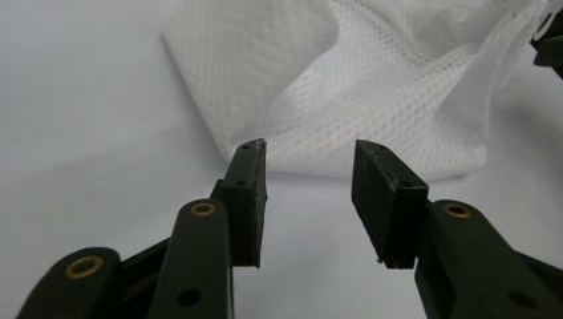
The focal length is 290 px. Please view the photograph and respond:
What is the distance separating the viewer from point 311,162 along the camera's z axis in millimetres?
171

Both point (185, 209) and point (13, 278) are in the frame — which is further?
point (13, 278)

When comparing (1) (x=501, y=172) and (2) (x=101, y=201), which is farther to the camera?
(1) (x=501, y=172)

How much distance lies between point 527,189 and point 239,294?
0.975 ft

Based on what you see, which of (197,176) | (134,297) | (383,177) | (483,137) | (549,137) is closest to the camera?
(134,297)

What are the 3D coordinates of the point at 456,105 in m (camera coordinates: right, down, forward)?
(0.143, -0.044, 0.234)

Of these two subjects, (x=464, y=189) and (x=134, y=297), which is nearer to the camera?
(x=134, y=297)

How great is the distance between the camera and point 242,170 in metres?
0.09

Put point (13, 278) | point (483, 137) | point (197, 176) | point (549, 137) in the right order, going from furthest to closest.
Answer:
point (549, 137), point (483, 137), point (197, 176), point (13, 278)

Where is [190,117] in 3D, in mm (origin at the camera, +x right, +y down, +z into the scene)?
(-53, -24, 166)

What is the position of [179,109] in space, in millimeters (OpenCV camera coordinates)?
(-59, -29, 166)

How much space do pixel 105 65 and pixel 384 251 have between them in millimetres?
168

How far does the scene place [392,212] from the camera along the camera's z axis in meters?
0.08

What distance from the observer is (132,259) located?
0.221 feet

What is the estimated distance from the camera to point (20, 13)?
15.2cm

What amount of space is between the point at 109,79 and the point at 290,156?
0.354 ft

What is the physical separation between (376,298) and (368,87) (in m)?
0.16

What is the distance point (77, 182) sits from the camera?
132 millimetres

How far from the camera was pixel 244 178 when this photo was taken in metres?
0.08

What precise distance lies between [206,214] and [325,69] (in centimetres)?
18.3

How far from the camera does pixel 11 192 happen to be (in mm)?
121

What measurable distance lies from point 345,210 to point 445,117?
12.8 cm

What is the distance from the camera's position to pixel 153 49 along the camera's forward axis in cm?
17.5
